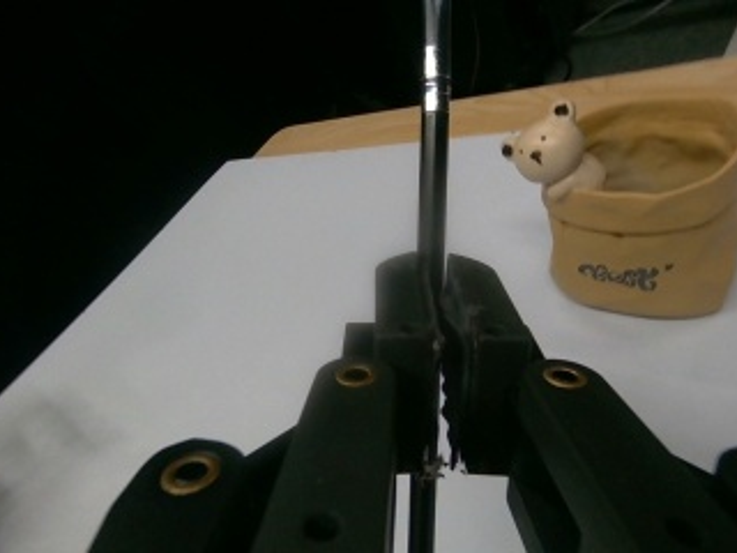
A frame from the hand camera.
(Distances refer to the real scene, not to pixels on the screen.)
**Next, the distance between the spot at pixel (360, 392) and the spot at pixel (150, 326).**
The distance is about 42.7 centimetres.

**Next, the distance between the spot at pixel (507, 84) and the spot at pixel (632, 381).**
The distance is about 154.8 centimetres.

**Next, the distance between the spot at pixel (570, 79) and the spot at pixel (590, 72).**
The distance is about 6.2 centimetres.

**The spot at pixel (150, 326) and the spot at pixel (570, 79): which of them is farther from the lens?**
The spot at pixel (570, 79).

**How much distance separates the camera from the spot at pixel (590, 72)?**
Approximately 152.3 centimetres.

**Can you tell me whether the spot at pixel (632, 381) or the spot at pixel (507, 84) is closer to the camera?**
Looks like the spot at pixel (632, 381).

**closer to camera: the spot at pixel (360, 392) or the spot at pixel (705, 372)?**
The spot at pixel (360, 392) sits closer.

